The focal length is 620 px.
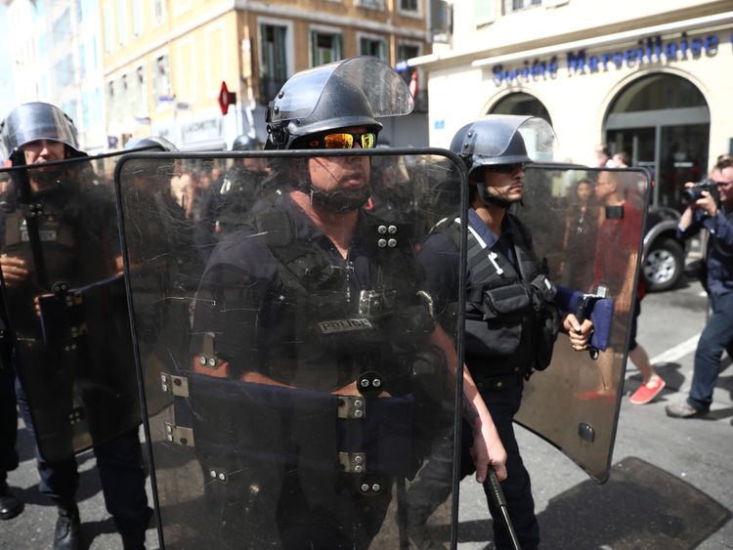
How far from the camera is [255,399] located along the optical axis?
4.34 feet

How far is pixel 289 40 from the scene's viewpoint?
66.0 ft

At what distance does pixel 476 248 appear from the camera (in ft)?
7.18

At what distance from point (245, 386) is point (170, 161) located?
0.51 metres

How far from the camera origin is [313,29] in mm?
20750

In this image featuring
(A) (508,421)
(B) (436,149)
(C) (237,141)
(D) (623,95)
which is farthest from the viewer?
(D) (623,95)

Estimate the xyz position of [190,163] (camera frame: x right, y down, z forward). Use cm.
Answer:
(-37, -23, 130)

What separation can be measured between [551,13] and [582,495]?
1043 cm

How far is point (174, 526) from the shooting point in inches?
56.7

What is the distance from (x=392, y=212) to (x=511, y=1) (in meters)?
12.3

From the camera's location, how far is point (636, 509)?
2.96m

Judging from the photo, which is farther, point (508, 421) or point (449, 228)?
point (508, 421)

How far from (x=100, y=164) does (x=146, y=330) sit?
1177 millimetres

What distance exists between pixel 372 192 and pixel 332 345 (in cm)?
32

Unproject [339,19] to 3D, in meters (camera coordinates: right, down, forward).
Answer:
(-0.92, -8.81, 21.28)

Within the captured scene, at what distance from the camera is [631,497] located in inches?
121

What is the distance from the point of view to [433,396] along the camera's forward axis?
1301mm

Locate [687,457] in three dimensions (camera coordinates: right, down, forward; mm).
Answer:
(1804, 1027, 3477)

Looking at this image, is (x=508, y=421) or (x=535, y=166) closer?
(x=508, y=421)

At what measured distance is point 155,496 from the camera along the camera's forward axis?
1.44 meters

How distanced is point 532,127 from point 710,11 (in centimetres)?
892

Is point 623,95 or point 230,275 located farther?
point 623,95

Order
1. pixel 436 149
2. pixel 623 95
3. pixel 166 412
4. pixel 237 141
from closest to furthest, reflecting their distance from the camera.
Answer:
pixel 436 149
pixel 166 412
pixel 237 141
pixel 623 95
